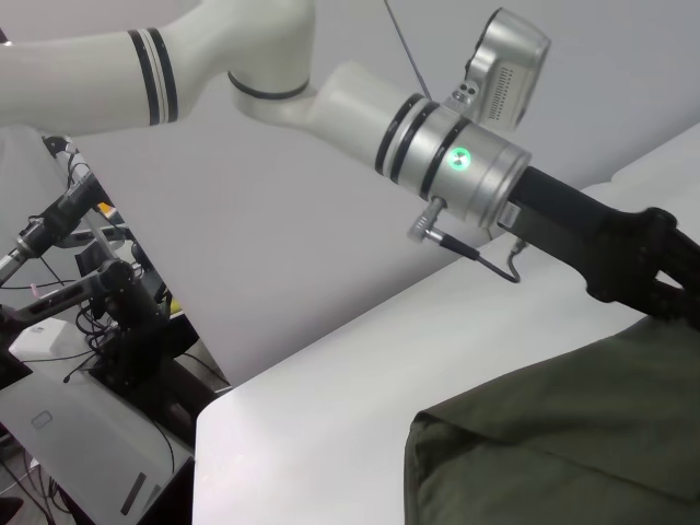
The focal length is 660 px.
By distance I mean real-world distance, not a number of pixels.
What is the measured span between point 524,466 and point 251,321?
47.9cm

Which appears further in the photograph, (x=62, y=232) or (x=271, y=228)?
(x=62, y=232)

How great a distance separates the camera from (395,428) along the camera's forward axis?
1.925 feet

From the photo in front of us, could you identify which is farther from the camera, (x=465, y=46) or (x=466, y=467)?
(x=465, y=46)

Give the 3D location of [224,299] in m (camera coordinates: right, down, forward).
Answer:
(-0.166, 0.044, 0.838)

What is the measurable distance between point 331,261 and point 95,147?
1.007 feet

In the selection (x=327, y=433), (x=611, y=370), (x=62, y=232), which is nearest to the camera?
(x=611, y=370)

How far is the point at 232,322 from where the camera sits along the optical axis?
850mm

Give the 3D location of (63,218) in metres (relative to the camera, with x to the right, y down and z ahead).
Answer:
(-0.670, -0.106, 1.531)

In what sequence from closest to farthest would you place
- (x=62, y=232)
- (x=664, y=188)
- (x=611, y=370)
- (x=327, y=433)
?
(x=611, y=370) → (x=327, y=433) → (x=664, y=188) → (x=62, y=232)

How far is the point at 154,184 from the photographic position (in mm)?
776

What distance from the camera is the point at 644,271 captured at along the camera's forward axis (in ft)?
1.570

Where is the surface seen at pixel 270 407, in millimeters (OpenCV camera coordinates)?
(-96, 160, 743)

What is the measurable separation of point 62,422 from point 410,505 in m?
1.603

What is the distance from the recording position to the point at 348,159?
80.9 centimetres

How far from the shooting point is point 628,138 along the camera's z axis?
872mm

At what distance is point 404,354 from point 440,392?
0.103 m

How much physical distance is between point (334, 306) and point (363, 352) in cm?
13.3

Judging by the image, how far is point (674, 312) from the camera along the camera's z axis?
1.630 ft

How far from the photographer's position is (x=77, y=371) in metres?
1.813

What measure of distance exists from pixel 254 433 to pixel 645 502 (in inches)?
17.01

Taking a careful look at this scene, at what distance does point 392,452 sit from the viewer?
557mm

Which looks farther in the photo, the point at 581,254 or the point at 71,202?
the point at 71,202
